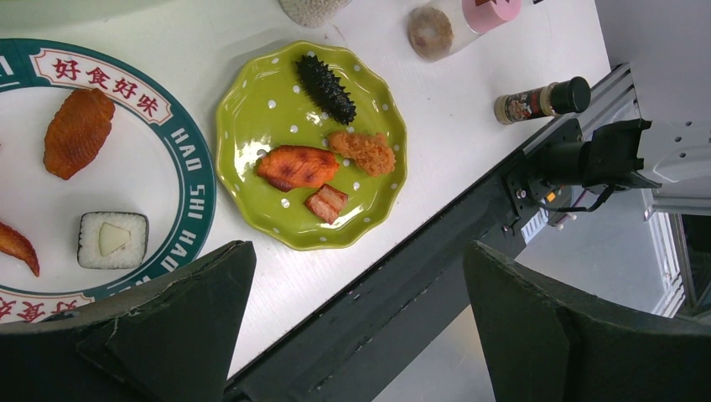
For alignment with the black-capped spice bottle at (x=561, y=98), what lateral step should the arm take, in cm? Right 23.1 cm
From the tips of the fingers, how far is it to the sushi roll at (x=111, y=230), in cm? 20.8 cm
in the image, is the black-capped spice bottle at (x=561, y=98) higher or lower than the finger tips Higher
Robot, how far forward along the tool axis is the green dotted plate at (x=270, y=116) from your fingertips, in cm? 19.2 cm
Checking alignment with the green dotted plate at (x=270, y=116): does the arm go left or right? Left
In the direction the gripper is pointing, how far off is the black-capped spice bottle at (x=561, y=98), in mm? 279 mm
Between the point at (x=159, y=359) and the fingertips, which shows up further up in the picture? The fingertips
